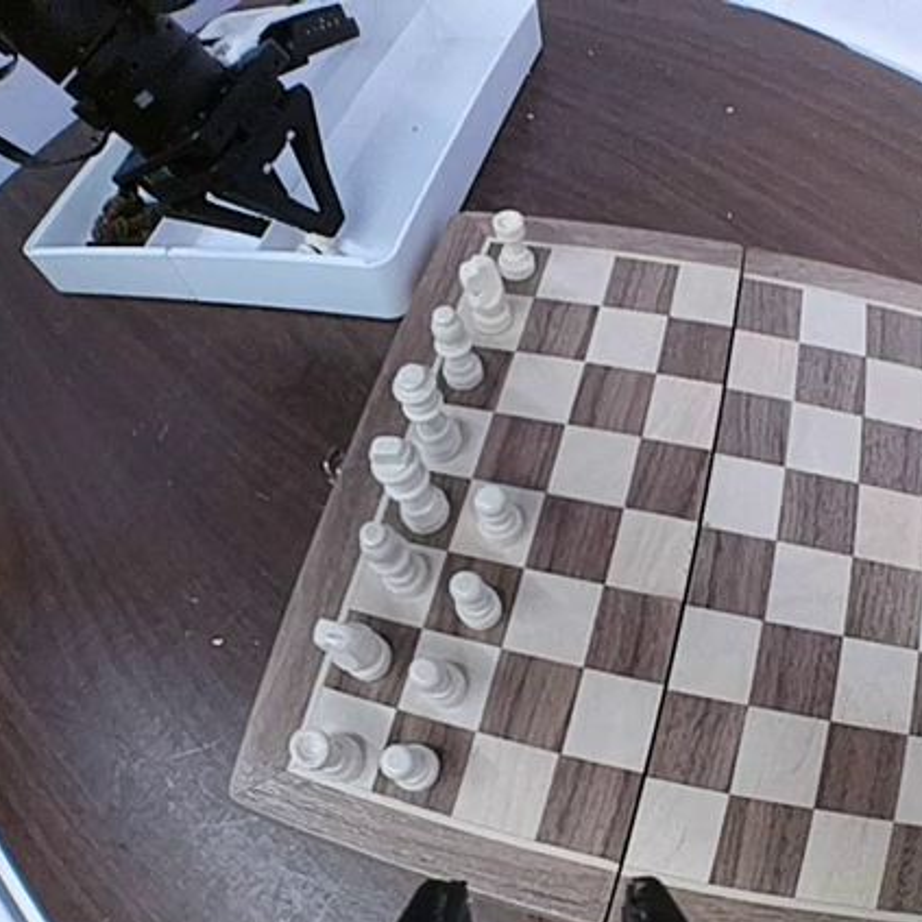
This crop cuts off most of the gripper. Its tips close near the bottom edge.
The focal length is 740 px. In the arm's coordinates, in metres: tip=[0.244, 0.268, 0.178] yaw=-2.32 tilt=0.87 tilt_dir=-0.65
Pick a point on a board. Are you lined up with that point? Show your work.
Board: pixel (757, 674)
Spot straight below the gripper: (592, 877)
Gap right in the picture ≈ 0.059 m
Gap up in the picture ≈ 0.064 m
Picture right, in the arm's axes = (cos(yaw), sin(yaw)) = (cos(-2.32), sin(-2.32)) = (-0.681, -0.732)
Picture up, in the arm's axes = (-sin(yaw), cos(yaw)) = (0.732, -0.681)
Move = gap right × picture right + gap up × picture up = 0.059 × (-0.681, -0.732) + 0.064 × (0.732, -0.681) = (0.007, -0.087) m
Target = tip + move = (0.244, 0.268) + (0.007, -0.087) = (0.251, 0.181) m
Distance to move = √(0.007² + (-0.087)²) = 0.087 m
Lined up (within 0.02 m)? 0.087 ≥ 0.02, so no
